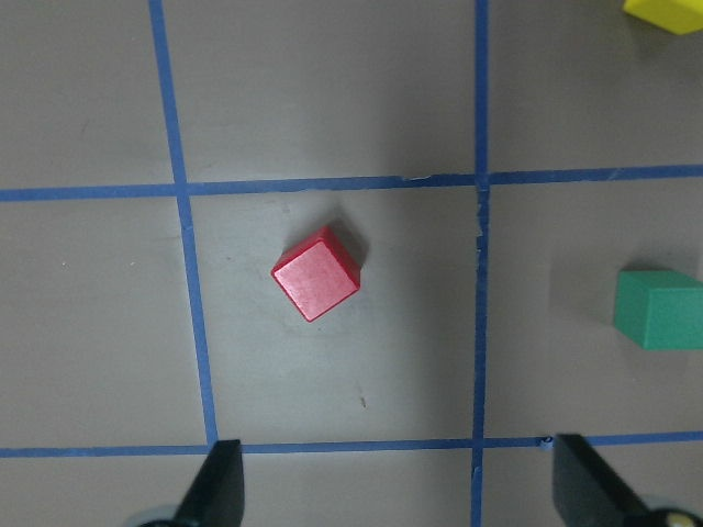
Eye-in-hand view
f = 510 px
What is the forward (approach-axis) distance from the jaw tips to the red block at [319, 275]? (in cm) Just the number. 21.8
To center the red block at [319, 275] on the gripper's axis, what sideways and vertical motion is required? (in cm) 4.0 to the left, 2.6 up
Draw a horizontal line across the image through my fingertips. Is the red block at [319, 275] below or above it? above
